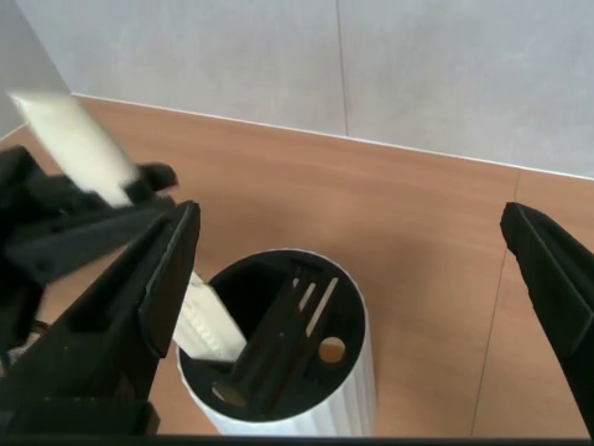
Is the spot at [173, 22] at less than 200 centimeters from the camera? (Y/N)
Y

Could you figure out which of the spot at [34, 392] and the spot at [456, 376] is farther away? Answer in a sentence.
Between the spot at [34, 392] and the spot at [456, 376], the greater distance from the camera belongs to the spot at [456, 376].

How far into the scene is the spot at [281, 40], counting from the camera? Answer in a sentence.
The spot at [281, 40] lies at roughly 70.0 centimeters from the camera.

